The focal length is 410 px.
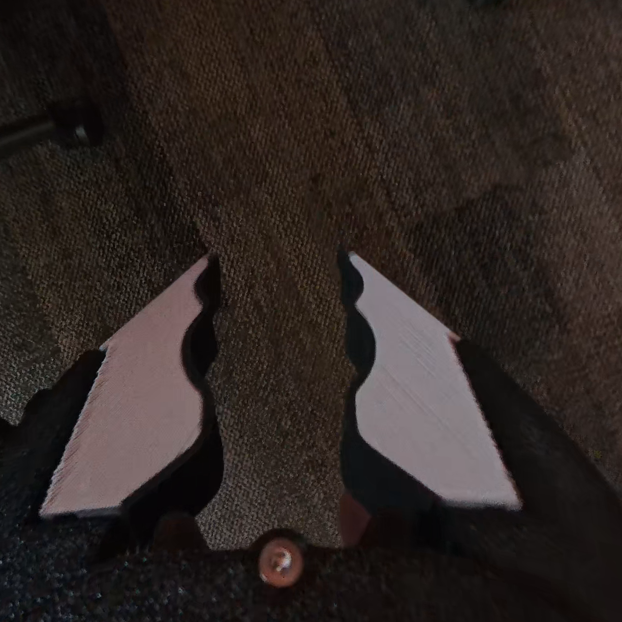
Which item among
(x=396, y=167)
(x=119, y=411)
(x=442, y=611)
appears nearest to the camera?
(x=442, y=611)

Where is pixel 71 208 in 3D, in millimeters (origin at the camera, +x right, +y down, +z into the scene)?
(-336, -142, 546)

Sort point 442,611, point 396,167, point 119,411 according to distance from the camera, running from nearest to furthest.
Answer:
point 442,611 → point 119,411 → point 396,167

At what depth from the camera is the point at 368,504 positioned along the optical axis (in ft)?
0.254

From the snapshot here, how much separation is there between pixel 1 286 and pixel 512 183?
2.337ft

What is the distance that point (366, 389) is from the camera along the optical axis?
0.274 ft

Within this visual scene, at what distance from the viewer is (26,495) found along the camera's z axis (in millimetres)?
61

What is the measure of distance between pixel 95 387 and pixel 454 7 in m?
0.651

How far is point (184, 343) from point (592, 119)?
64.9 centimetres

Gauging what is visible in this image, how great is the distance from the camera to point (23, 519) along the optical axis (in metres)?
0.058

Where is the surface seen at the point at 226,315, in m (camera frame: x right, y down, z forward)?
(-0.121, 0.006, 0.565)

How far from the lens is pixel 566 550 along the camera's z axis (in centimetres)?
6.0

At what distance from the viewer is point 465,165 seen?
1.791ft

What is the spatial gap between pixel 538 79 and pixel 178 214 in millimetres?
501

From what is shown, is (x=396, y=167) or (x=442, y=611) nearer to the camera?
(x=442, y=611)

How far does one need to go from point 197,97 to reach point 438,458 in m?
0.591

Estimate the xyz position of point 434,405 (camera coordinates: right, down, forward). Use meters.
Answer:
(0.023, 0.018, 0.082)

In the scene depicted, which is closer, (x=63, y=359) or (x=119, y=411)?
(x=119, y=411)

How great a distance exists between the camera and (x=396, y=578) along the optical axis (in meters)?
0.052

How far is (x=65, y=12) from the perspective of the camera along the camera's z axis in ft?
1.744

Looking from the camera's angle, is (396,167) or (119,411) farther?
(396,167)

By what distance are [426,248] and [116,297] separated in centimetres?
42.9

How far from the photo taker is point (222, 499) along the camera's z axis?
593 mm
